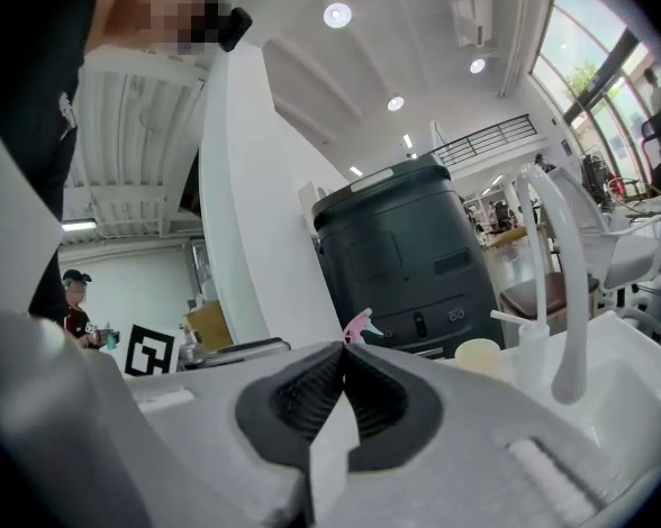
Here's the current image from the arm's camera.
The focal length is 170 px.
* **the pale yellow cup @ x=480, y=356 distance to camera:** 0.23 metres
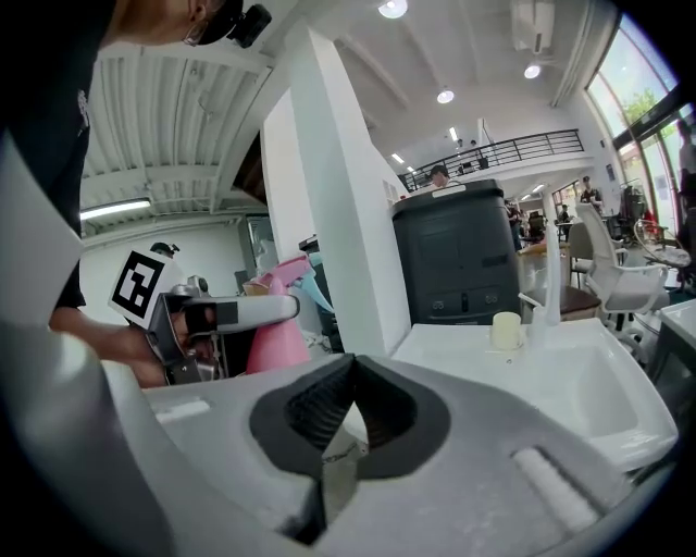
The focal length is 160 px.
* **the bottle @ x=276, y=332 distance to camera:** 0.14 metres
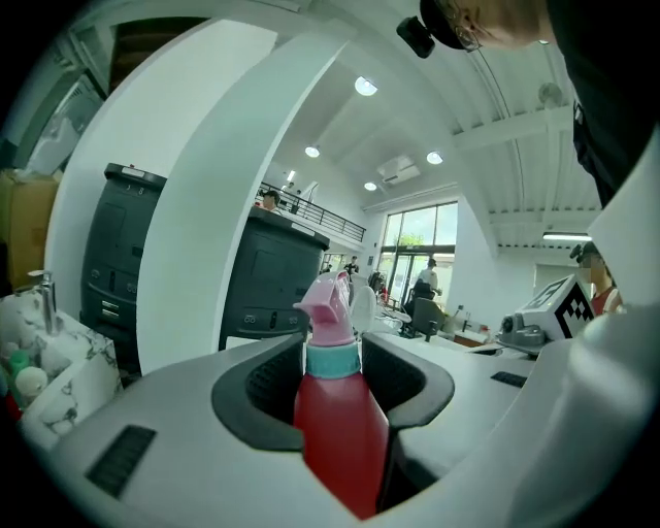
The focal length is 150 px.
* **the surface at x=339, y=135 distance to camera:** 4.24 metres
